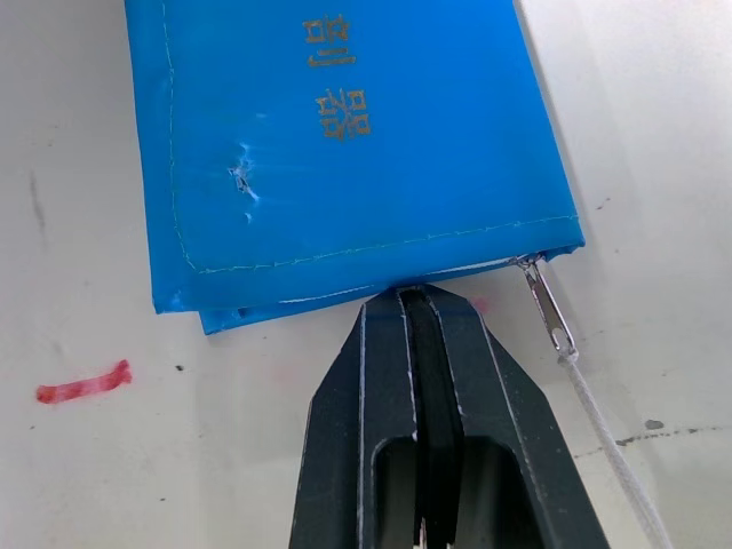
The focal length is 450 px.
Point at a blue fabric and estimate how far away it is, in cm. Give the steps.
Location: (364, 151)
Opposite edges: (143, 168), (550, 131)
Size in pixels = √((550 − 143)² + (168 − 131)²) = 409 px
Actual size ≈ 8.3 cm
Distance from the camera = focal length × actual size / size in pixels = 450 × 8.3 / 409 = 9.1 cm
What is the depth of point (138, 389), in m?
0.096
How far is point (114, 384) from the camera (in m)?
0.096
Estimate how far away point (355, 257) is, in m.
0.086
